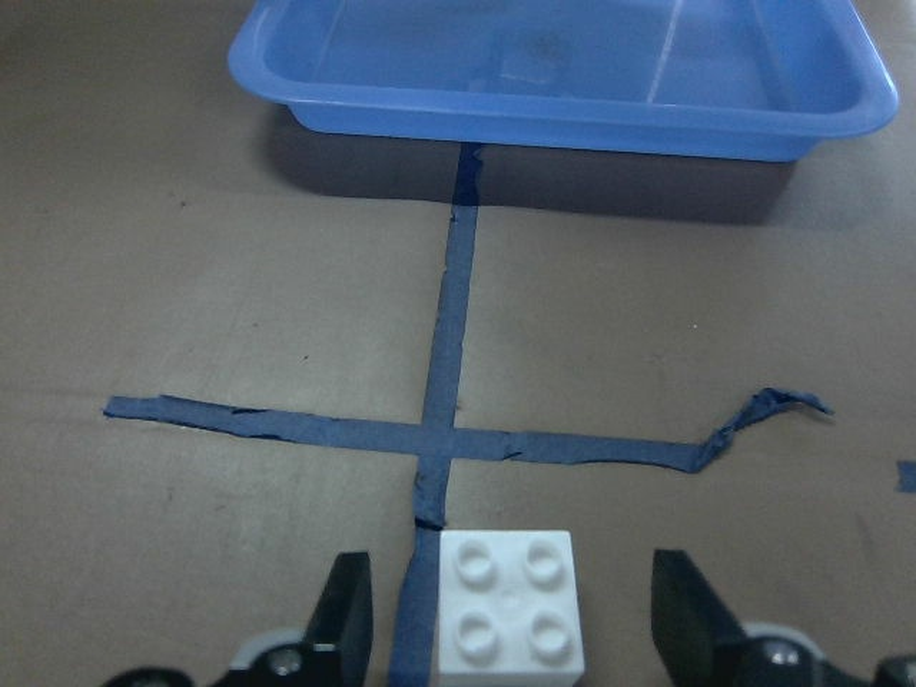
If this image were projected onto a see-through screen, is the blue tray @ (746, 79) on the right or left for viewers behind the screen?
left

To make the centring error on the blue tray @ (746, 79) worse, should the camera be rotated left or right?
left

